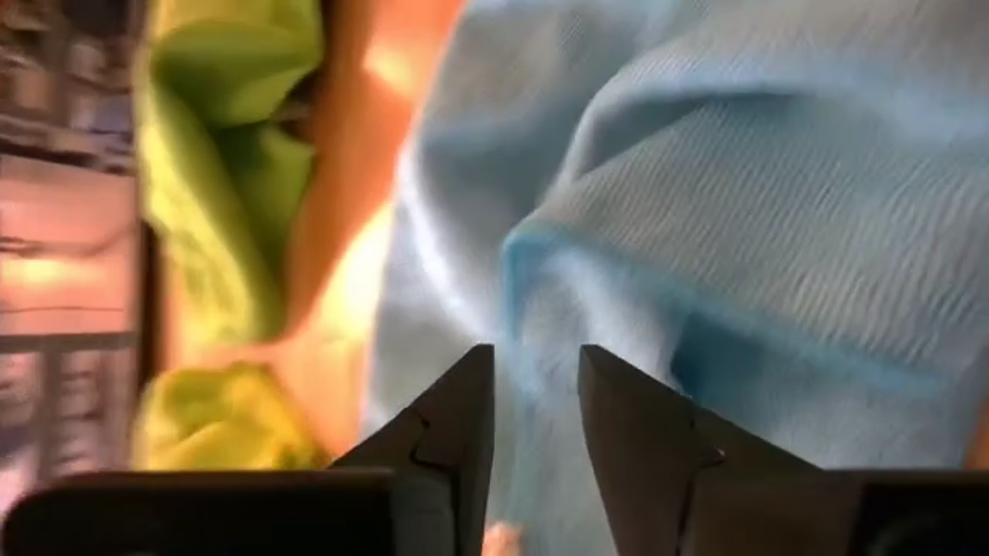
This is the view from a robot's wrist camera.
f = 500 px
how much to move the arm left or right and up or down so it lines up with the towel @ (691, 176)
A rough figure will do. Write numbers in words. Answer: Right: thirty-eight millimetres, then up: thirty-eight millimetres
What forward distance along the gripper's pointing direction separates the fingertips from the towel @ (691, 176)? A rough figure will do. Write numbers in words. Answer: Thirty-one millimetres
